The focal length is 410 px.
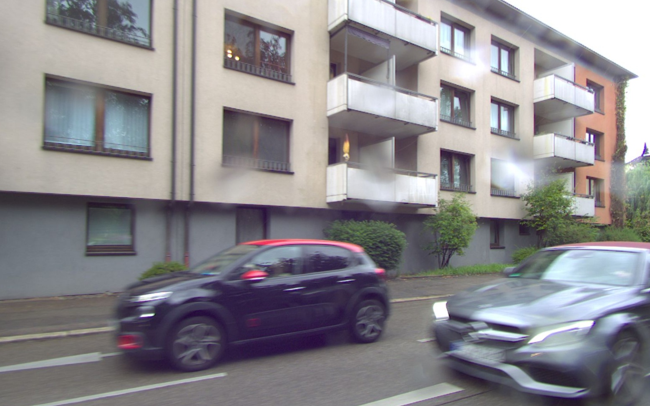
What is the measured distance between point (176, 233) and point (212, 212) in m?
1.21

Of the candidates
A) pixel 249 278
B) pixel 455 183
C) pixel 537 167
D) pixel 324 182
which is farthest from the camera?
pixel 537 167

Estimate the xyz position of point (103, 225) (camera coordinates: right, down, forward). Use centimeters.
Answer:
(-578, 56, 1049)

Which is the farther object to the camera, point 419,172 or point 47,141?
point 419,172

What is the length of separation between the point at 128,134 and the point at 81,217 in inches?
92.1

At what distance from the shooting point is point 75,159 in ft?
31.2

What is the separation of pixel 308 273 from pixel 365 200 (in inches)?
365

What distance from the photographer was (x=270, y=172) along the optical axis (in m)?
12.6

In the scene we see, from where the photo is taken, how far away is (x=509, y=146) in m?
20.3

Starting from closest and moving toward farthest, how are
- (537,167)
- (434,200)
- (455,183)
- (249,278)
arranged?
(249,278) < (434,200) < (455,183) < (537,167)

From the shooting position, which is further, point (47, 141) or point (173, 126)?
point (173, 126)

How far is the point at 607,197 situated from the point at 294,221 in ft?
74.8

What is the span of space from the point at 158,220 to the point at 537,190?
17032 mm

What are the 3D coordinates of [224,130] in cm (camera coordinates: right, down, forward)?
(-301, -206, 1222)

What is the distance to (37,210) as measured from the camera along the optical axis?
9.33 m

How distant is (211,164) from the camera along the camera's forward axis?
11482 mm

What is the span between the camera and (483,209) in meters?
18.9

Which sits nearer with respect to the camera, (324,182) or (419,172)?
(324,182)

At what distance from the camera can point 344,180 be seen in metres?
13.0

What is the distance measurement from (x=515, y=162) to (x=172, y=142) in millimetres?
16631

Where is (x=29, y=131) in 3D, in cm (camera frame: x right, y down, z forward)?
(-660, -154, 902)

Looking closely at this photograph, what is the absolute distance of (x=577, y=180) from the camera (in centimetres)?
2440

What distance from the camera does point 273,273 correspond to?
519 centimetres
